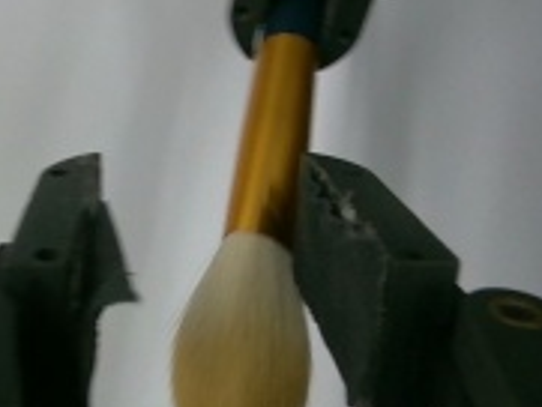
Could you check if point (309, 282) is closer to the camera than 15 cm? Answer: yes
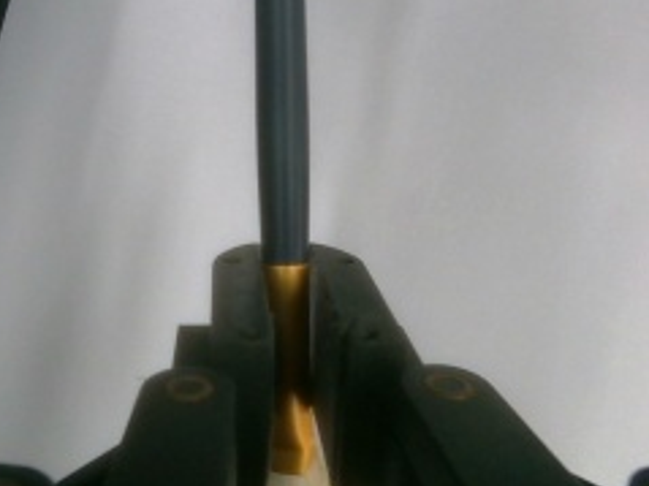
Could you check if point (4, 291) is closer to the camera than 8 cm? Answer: no
